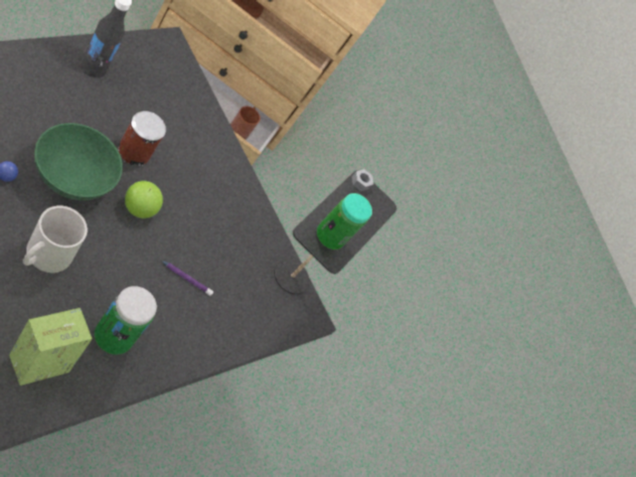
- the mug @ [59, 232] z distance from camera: 1.88 m
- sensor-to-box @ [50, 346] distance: 1.60 m
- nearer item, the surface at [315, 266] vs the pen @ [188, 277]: the pen @ [188, 277]
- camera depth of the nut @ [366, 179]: 1.99 m
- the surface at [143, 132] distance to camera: 1.98 m
